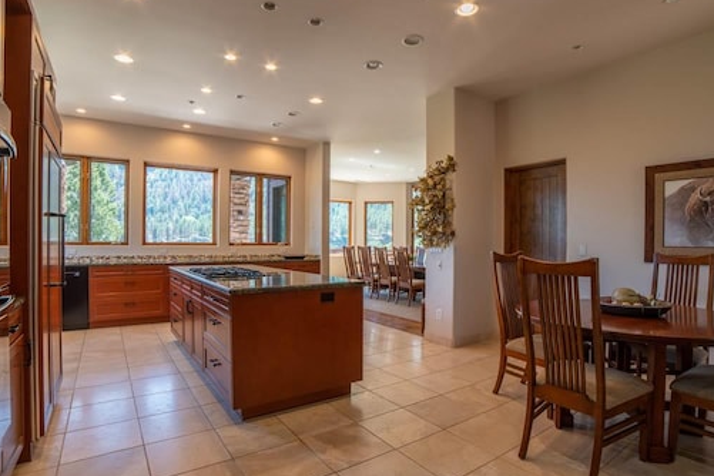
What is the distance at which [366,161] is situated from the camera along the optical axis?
29.2 feet

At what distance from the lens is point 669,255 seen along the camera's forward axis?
325 centimetres

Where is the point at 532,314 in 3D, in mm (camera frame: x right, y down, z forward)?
(1013, 440, 2306)

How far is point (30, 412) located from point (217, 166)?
16.0 ft

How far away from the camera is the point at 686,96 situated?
133 inches

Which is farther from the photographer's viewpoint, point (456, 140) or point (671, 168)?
point (456, 140)

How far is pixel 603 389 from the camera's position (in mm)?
1906

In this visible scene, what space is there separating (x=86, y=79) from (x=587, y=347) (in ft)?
17.1

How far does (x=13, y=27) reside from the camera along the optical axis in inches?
81.1

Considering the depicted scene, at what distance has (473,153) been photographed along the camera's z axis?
4.65 metres

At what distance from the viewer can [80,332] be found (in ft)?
16.5

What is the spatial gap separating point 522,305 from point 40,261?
265 cm

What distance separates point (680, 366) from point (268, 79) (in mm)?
4228

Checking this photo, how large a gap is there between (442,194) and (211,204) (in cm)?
388

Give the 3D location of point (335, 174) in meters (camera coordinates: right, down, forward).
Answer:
(-0.56, -1.67, 10.59)

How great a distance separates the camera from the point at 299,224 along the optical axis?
23.9 ft

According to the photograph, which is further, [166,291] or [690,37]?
[166,291]

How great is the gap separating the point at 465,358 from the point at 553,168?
7.68 ft

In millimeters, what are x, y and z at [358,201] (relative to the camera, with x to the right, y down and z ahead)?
(46, -1077, 11900)

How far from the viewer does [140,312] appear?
5.44 metres

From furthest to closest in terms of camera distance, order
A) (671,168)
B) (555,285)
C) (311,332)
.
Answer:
1. (671,168)
2. (311,332)
3. (555,285)

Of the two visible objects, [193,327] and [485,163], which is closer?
[193,327]

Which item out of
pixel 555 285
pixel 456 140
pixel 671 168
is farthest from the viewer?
pixel 456 140
